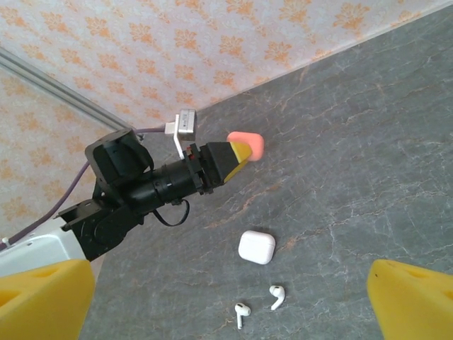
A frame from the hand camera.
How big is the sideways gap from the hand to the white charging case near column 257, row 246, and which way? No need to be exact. 4 centimetres to the right
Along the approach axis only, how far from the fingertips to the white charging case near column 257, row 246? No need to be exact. 25 centimetres
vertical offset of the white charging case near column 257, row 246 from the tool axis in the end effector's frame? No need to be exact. 21 centimetres down
